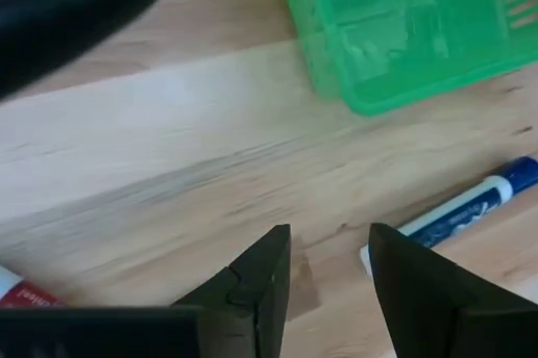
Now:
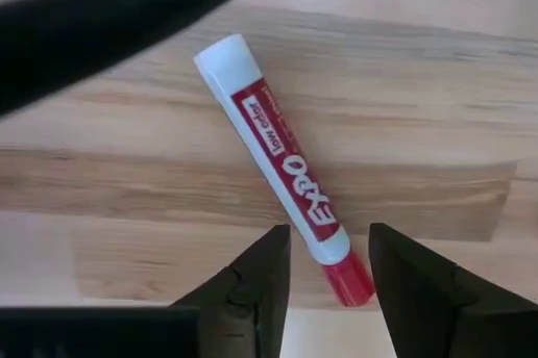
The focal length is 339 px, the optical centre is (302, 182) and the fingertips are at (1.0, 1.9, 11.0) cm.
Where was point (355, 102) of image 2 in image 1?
[127, 257]
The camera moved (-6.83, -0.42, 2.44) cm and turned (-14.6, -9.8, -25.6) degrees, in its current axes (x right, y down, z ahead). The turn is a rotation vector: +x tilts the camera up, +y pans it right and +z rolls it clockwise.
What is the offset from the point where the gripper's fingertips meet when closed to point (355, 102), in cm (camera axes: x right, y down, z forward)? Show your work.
Same point in image 1: (127, 257)
Lens distortion: small
Without the rotation = (127, 257) rotated by (14.6, 9.8, 25.6) degrees = (198, 105)
Shift in x = 198 − 355 = -157 px
Pixels from centre = 198 − 302 = -104 px
Depth = (focal length × move right − pixels from centre × move ahead) / shift = (339 × (-6.83) − (-104) × 2.44) / (-157) = (-2315.37 − (-253.76)) / (-157) = -2061.61 / (-157) = 13.1 cm
Right of the camera = (x − centre x) × depth / focal length = (355 − 302) × 13.1 / 339 = 2.0 cm
Down from the camera = (y − centre y) × depth / focal length = (102 − 182) × 13.1 / 339 = -3.1 cm
From the fingertips = (right, down, depth) − fingertips = (2.0, -3.1, 13.1) − (1.0, 1.9, 11.0) = (1.0, -5.0, 2.1) cm
Is that point where the fingertips would close? no
